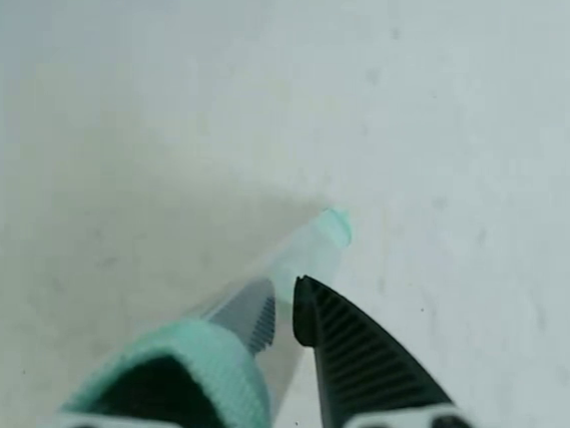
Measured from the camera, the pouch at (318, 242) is 24.6 centimetres away.
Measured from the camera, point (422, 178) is 26.3 centimetres away.
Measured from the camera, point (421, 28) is 26.6 centimetres away.
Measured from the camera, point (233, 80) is 27.5 centimetres away.
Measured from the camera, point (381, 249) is 26.3 centimetres away.
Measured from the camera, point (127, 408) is 8.2 centimetres away.
